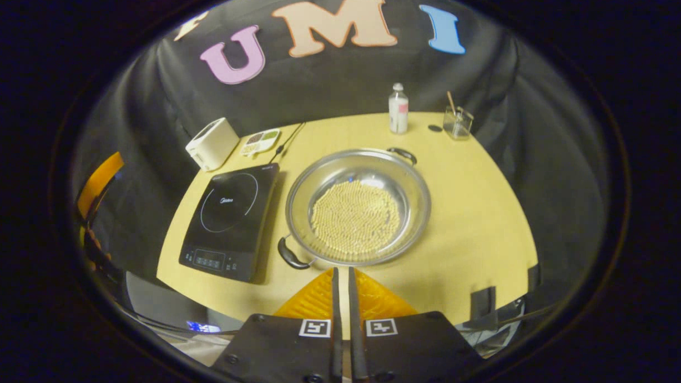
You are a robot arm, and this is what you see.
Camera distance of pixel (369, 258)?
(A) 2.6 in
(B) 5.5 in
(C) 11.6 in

(C) 11.6 in

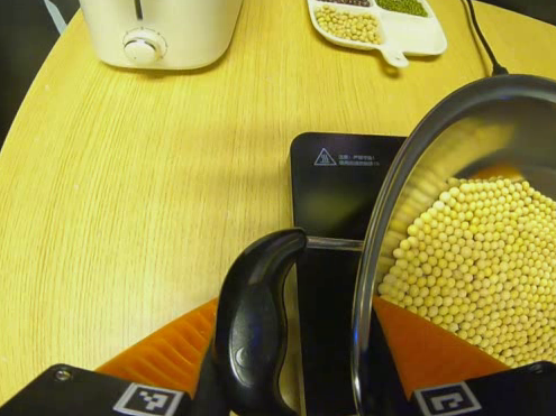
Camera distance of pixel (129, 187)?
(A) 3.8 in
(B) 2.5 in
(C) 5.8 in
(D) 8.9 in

(D) 8.9 in

